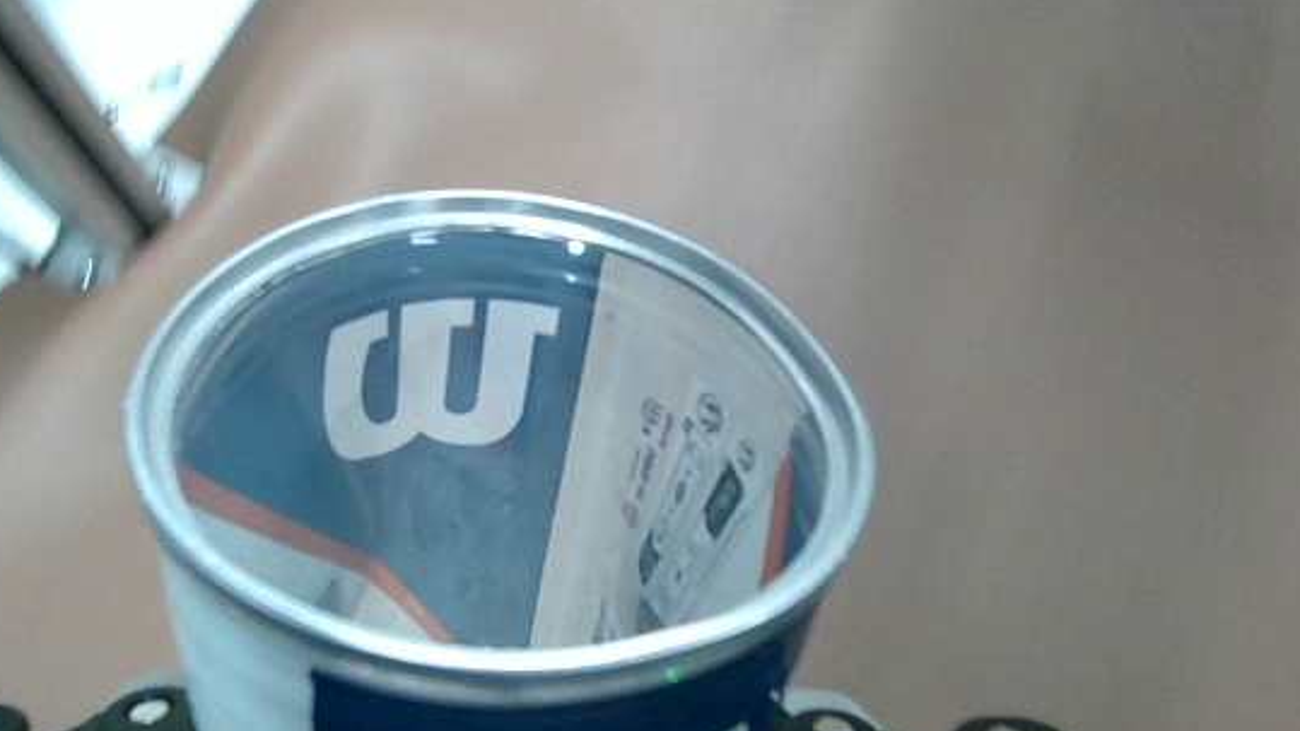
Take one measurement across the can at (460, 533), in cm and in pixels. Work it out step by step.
Physical size ≈ 7.1 cm
Endpoints: (157, 533), (859, 533)
Apparent size = 859 - 157 = 702 px
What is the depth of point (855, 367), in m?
0.425
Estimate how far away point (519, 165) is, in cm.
46.7
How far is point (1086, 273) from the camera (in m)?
0.444
